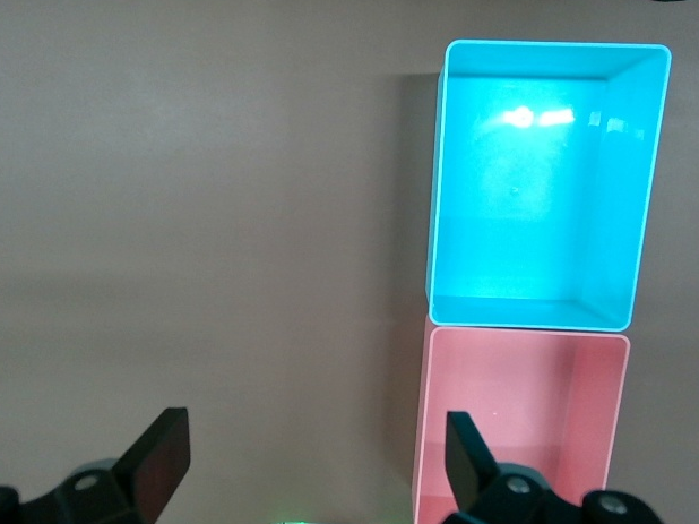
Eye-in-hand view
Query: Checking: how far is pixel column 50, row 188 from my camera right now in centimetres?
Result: That's 60.9 centimetres.
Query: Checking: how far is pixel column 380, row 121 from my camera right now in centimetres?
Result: That's 57.8 centimetres.
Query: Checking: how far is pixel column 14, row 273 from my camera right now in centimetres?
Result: That's 63.3 centimetres.
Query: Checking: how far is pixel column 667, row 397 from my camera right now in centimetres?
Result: That's 63.3 centimetres.
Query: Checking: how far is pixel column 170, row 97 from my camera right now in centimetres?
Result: That's 58.1 centimetres.
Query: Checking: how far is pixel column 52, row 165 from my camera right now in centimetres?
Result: That's 60.3 centimetres.
